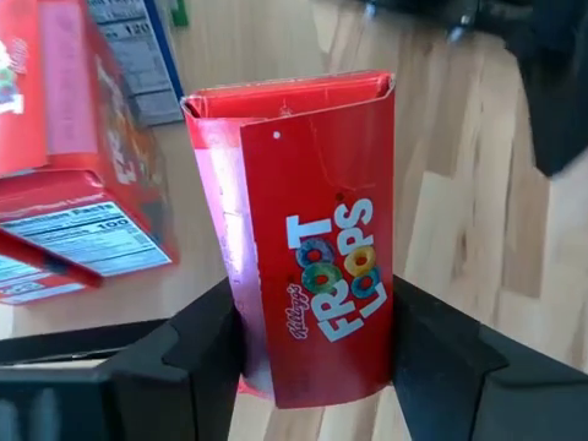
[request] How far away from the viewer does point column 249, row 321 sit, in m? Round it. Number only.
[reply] 0.08
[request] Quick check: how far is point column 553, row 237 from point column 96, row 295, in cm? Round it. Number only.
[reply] 42
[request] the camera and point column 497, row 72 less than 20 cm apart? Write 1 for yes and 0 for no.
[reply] 0
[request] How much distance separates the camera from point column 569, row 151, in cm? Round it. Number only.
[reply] 16
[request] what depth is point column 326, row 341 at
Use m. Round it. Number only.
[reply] 0.08
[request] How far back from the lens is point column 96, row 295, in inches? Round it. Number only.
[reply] 8
